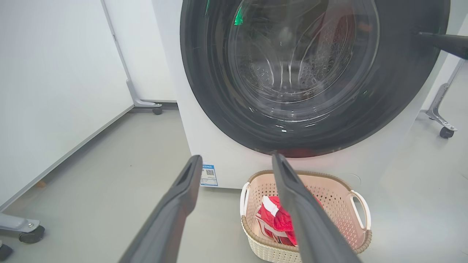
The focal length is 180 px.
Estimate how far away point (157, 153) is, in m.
0.800
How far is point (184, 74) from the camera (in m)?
0.399
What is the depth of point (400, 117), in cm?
37.5
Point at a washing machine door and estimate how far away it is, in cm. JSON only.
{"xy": [205, 80], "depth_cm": 37.6}
